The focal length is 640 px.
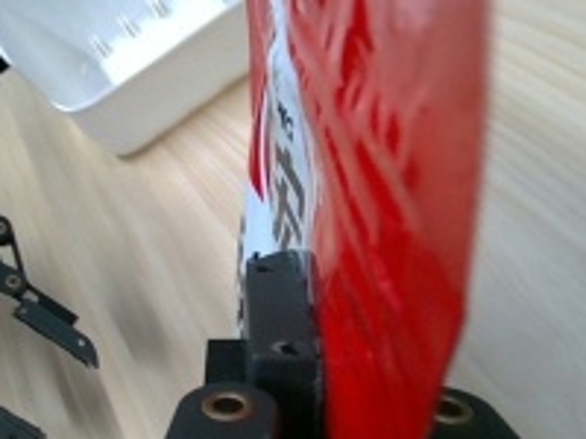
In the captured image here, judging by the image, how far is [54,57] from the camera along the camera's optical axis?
1.420ft

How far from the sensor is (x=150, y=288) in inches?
12.38

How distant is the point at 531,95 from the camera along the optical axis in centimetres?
30.2

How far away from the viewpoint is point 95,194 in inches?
14.82

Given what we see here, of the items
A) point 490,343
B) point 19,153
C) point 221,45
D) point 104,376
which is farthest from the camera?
point 19,153

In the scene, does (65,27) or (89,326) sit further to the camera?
(65,27)

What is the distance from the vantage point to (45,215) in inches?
15.13

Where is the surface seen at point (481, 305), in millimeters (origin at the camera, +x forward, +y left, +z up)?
(248, -71, -33)

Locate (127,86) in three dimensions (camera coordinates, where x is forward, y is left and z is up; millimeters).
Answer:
(341, 90, 72)

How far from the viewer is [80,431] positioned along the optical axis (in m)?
0.278

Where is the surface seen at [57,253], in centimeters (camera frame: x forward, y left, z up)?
(35.8, 13.7, -2.0)

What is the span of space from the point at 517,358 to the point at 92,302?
206mm

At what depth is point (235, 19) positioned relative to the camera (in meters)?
0.346

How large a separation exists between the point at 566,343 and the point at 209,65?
230 mm

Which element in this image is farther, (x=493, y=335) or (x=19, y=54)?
(x=19, y=54)

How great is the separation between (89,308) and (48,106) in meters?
0.205

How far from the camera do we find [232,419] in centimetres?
6.8

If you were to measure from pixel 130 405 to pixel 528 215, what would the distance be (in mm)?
188

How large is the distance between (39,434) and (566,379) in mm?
197

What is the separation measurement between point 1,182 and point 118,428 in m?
0.231

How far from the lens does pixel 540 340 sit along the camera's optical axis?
23.3 cm

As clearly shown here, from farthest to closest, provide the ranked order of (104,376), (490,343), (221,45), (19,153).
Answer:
1. (19,153)
2. (221,45)
3. (104,376)
4. (490,343)

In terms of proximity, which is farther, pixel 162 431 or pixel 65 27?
pixel 65 27
